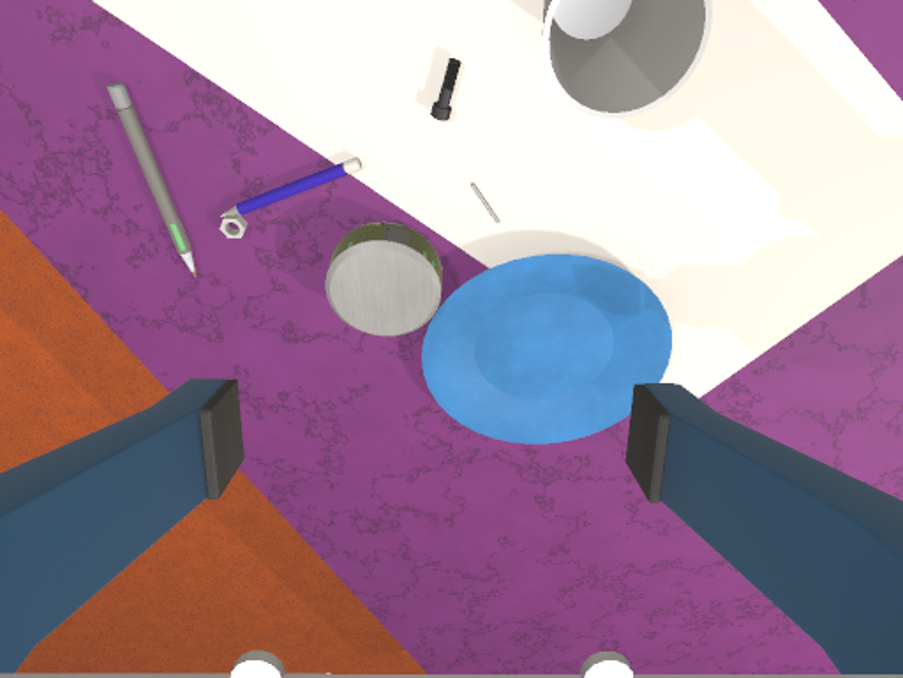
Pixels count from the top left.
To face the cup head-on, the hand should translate 10 cm right and 11 cm up.
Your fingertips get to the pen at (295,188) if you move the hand 10 cm left, 4 cm up and 31 cm forward.
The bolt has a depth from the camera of 39 cm.
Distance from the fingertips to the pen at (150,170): 37 cm.
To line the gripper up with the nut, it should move 15 cm left and 1 cm up.
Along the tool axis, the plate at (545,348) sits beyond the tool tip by 36 cm.
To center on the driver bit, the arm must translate right.
